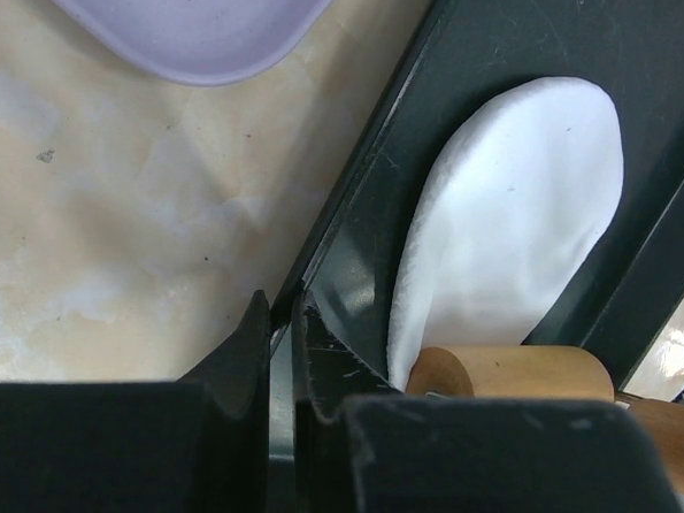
* **the black plastic tray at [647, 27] lateral offset relative to the gripper:** Right by 156 millimetres
* **fingers to the black plastic tray forward along the approach axis:** 125 millimetres
